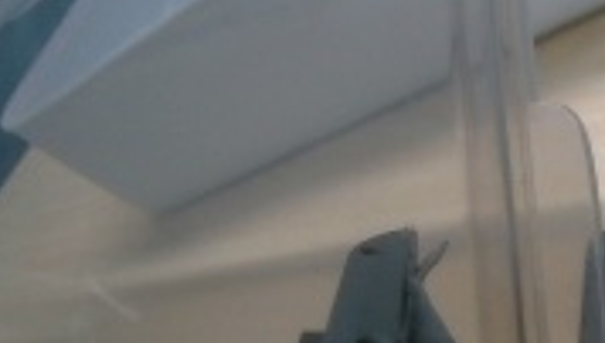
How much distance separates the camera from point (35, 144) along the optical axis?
30.8cm

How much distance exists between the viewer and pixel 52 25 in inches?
12.00

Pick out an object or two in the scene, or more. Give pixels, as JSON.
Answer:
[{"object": "lid", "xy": [137, 256]}]

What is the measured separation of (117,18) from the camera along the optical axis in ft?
0.918

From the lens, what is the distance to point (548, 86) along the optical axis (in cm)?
24.3
